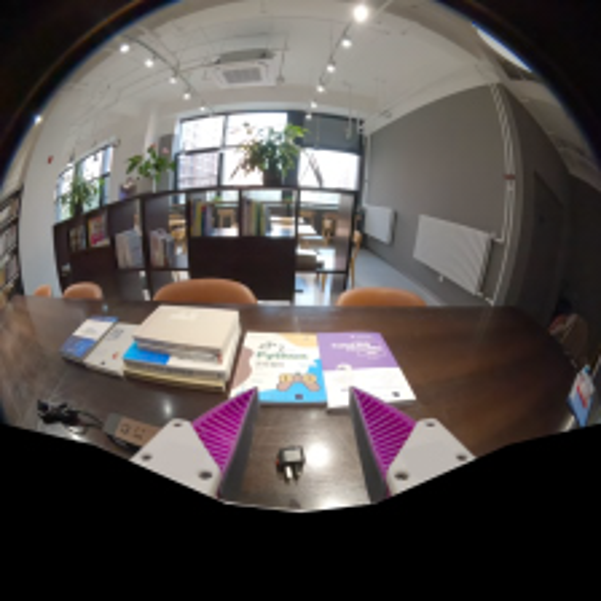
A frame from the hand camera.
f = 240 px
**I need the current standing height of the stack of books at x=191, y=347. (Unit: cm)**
9.2 cm

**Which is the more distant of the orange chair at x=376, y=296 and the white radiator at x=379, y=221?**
The white radiator

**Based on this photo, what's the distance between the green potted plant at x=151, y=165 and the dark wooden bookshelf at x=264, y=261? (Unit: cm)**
135.1 cm

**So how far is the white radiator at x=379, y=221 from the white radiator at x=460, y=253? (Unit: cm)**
258.4 cm

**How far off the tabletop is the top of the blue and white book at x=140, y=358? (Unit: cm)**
5.2 cm

